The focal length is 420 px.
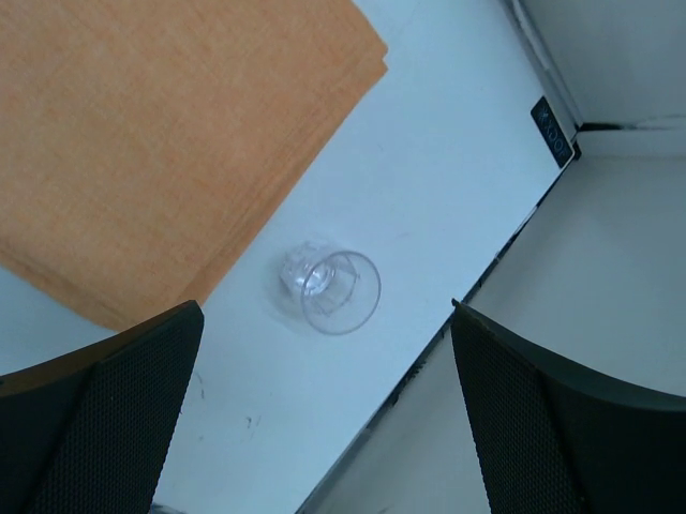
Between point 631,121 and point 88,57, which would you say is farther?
point 631,121

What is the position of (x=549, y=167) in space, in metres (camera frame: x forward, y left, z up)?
(0.604, -0.298, 0.139)

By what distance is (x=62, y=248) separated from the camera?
1.148 feet

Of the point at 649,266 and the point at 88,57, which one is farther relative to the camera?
the point at 649,266

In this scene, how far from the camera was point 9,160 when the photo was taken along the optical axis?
1.069 ft

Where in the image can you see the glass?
(331,287)

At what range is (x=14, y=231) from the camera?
0.334m

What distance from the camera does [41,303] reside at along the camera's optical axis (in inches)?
14.46

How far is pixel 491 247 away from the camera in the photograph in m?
0.591

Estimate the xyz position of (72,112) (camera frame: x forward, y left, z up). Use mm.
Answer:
(340, 222, 123)

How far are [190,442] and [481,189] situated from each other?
47.2 cm

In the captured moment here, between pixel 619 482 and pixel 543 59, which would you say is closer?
pixel 619 482

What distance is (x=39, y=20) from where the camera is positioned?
0.316 meters

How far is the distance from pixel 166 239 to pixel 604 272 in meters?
0.518

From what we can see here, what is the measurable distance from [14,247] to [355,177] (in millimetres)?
322

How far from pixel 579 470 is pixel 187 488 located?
51.1 cm

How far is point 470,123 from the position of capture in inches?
20.56

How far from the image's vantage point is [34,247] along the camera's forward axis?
1.122 feet
